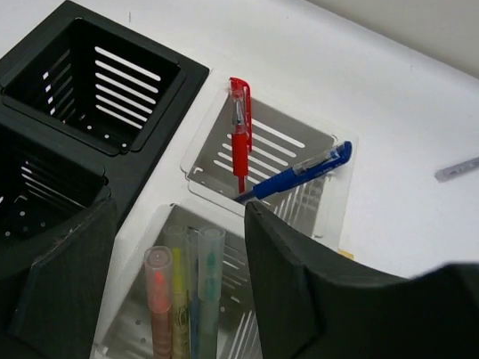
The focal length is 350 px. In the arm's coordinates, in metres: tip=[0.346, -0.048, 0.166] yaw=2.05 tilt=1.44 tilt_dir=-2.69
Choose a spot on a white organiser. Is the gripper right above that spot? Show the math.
White organiser: pixel (233, 354)
Where the gripper would land: (168, 226)
Error right in the image: about 0.060 m
Error up in the image: about -0.049 m
Image right, in the arm's axes = (cos(yaw), sin(yaw)) = (cos(2.05), sin(2.05)) = (-0.461, 0.887)
Image up, in the arm's axes = (-sin(yaw), cos(yaw)) = (-0.887, -0.461)
Move = error right * image right + error up * image up = 0.060 * (-0.461, 0.887) + (-0.049) * (-0.887, -0.461) = (0.016, 0.076) m
New position = tip + move = (0.346, -0.048) + (0.016, 0.076) = (0.362, 0.028) m
Distance to move = sqrt(0.016^2 + 0.076^2) = 0.078 m
Lined up (within 0.02 m)? 0.078 >= 0.02, so no
